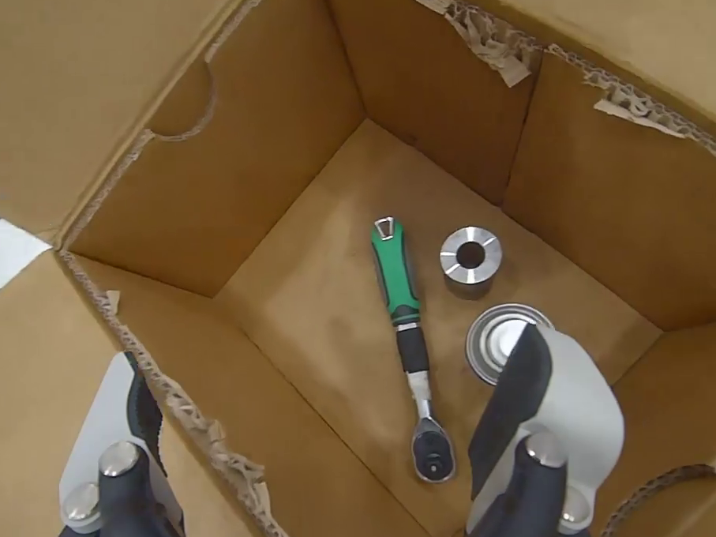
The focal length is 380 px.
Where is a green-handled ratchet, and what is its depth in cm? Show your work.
Position in the image: (432, 444)
Edges: (385, 217), (438, 482)
Size in pixels = √((438 − 385)² + (482 − 217)²) = 270 px
Actual size ≈ 19.5 cm
Depth = focal length × actual size / size in pixels = 380 × 19.5 / 270 = 27.4 cm
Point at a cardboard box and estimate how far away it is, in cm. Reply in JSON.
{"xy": [200, 95], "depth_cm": 21.5}
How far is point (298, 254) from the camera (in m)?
0.34
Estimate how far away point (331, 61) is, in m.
0.26
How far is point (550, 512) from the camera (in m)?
0.07
